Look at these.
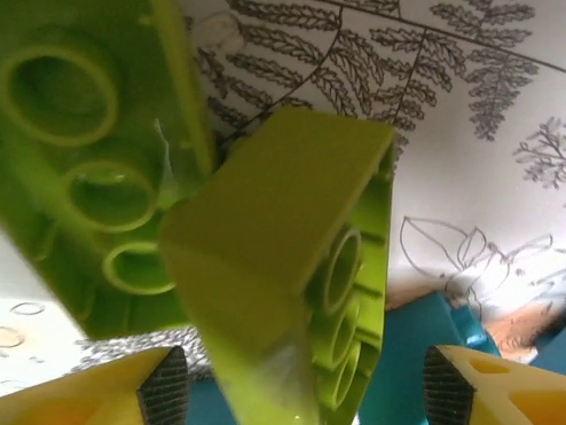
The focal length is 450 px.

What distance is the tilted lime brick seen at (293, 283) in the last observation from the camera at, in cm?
4.5 cm
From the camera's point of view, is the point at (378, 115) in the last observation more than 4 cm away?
yes
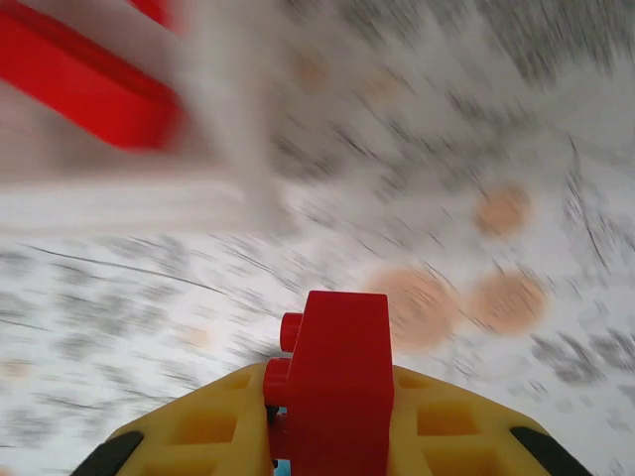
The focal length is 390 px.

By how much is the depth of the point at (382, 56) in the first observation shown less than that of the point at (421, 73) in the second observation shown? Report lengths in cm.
7.8 cm
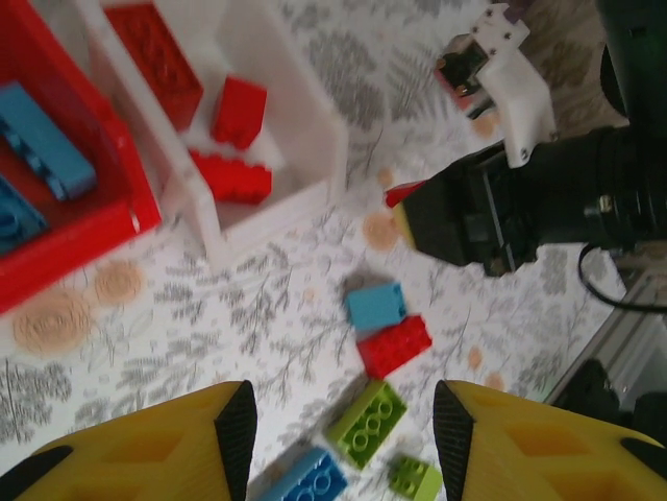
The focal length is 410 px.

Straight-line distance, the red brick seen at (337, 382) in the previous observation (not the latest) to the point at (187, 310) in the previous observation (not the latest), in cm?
12.3 cm
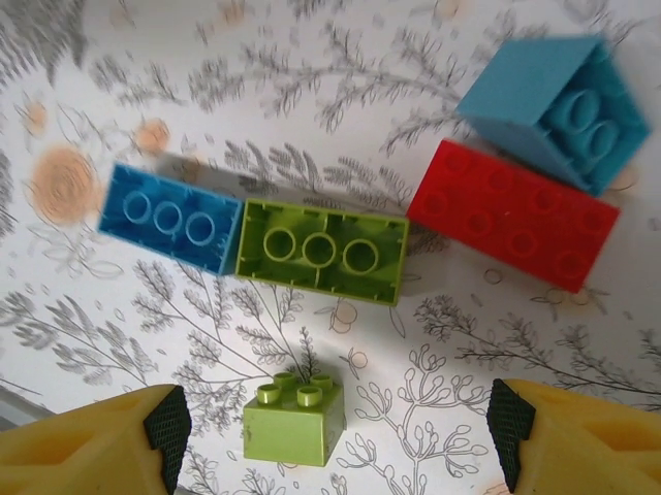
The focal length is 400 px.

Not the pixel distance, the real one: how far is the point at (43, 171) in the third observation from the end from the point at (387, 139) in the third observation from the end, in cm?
14.9 cm
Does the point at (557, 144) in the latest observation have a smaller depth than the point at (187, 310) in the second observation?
yes
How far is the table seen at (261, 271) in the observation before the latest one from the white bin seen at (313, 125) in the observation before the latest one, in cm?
11.7 cm
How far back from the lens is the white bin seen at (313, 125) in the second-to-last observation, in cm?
29.6 cm
